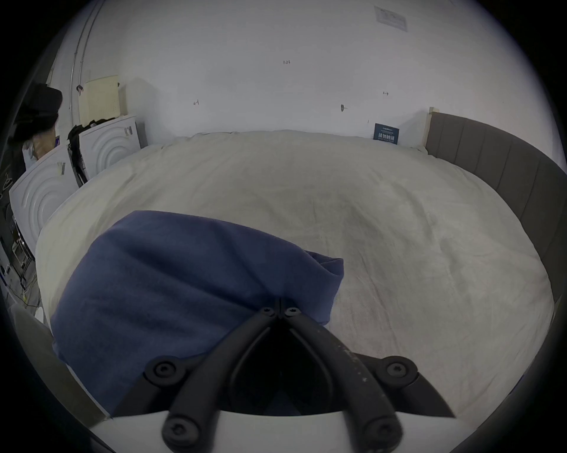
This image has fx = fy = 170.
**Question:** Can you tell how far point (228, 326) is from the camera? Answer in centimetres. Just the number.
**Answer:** 10.2

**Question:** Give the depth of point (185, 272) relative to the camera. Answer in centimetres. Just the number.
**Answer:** 11.7

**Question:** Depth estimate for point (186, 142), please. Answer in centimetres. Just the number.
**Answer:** 70.0

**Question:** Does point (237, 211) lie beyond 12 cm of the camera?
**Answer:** Yes.

